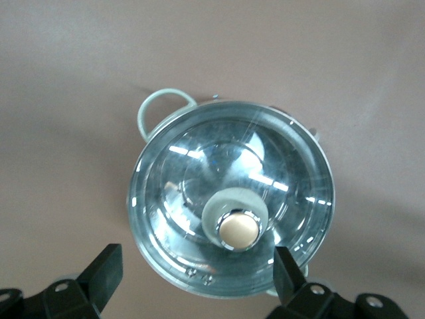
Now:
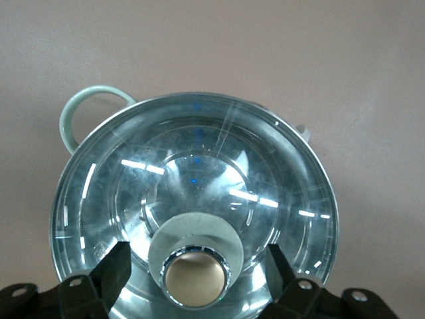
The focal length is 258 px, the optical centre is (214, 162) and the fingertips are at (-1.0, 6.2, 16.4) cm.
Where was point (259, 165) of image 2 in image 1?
[275, 155]
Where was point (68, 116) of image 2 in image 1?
[144, 112]
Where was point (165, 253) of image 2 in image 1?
[215, 214]
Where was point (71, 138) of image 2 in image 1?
[145, 128]
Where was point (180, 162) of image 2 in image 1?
[213, 149]
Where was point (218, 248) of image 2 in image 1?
[253, 211]
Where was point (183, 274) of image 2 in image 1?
[231, 227]
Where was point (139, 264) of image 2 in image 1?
[177, 228]
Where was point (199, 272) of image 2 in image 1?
[241, 226]
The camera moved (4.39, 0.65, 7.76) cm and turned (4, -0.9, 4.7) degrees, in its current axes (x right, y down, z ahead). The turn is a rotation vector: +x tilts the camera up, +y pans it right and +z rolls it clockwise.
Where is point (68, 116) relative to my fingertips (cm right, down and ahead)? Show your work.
Same point in image 1: (144, 112)
Lens distortion: small
Without the rotation = (144, 112) rotated by (-4, 0.9, -4.7) degrees = (146, 136)
Parallax in x = 146 - 68 = 78 px
Pixels from centre = 146 - 214 = -68 px
Depth = (focal length * move right - pixels from centre * move ahead) / parallax = (258 * 4.39 - (-68) * 7.76) / 78 = (1132.62 - (-527.68)) / 78 = 1660.3 / 78 = 21.3 cm
Right of the camera = (x - centre x) * depth / focal length = (68 - 214) * 21.3 / 258 = -12.1 cm
Down from the camera = (y - centre y) * depth / focal length = (116 - 162) * 21.3 / 258 = -3.8 cm
Offset = (right, down, depth) - fingertips = (-12.1, -3.8, 21.3) - (-1.0, 6.2, 16.4) = (-11.1, -10.0, 4.9) cm
Between the fingers? no
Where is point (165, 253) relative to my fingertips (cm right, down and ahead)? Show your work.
Same point in image 1: (215, 214)
Lens distortion: small
Without the rotation = (215, 214) rotated by (-4, 0.9, -4.7) degrees = (224, 233)
Parallax in x = 224 - 165 = 59 px
Pixels from centre = 224 - 214 = 10 px
Depth = (focal length * move right - pixels from centre * move ahead) / parallax = (258 * 4.39 - 10 * 7.76) / 59 = (1132.62 - 77.6) / 59 = 1055.02 / 59 = 17.9 cm
Right of the camera = (x - centre x) * depth / focal length = (165 - 214) * 17.9 / 258 = -3.4 cm
Down from the camera = (y - centre y) * depth / focal length = (253 - 162) * 17.9 / 258 = 6.3 cm
Offset = (right, down, depth) - fingertips = (-3.4, 6.3, 17.9) - (-1.0, 6.2, 16.4) = (-2.4, 0.1, 1.5) cm
Between the fingers? maybe
